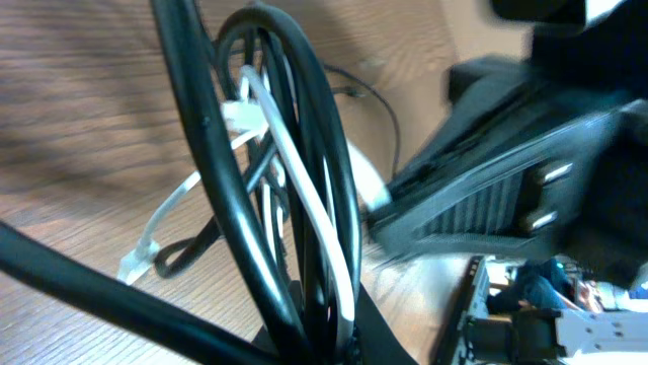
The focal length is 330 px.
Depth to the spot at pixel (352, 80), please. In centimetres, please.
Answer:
45.2cm.
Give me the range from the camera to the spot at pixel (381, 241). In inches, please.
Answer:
Estimated at 4.1in.
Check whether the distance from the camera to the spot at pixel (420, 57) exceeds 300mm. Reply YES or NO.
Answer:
YES
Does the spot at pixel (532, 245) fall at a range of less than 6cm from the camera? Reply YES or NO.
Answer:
NO
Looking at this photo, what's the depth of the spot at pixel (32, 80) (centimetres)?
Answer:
It's roughly 18.5cm from the lens.
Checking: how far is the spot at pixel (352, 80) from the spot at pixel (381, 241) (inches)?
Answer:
Straight line: 15.0in.
